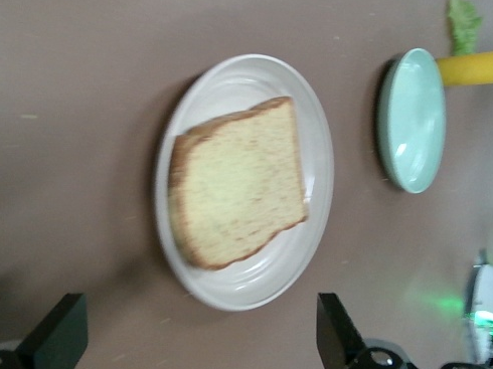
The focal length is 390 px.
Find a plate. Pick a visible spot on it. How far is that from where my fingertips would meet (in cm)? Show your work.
Where the fingertips would meet: at (203, 301), depth ≈ 16.4 cm
Plate: at (242, 81), depth ≈ 31.7 cm
Forward = object depth − fingertip depth = 31.7 − 16.4 = 15.3 cm
Right of the fingertips ≈ 2.3 cm
Down from the fingertips ≈ -12.1 cm
Total distance = √(forward² + right² + down²) = √(15.3² + 2.3² + (-12.1)²) = 19.6 cm
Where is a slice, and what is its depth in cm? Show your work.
Position in the image: (236, 190)
Opposite edges: (226, 115), (244, 258)
Size in pixels = √((244 − 226)² + (258 − 115)²) = 144 px
Actual size ≈ 11.4 cm
Distance from the camera = focal length × actual size ÷ size in pixels = 390 × 11.4 ÷ 144 = 30.9 cm
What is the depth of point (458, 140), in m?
0.78
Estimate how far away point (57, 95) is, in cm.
22.8
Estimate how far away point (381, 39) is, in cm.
52.2
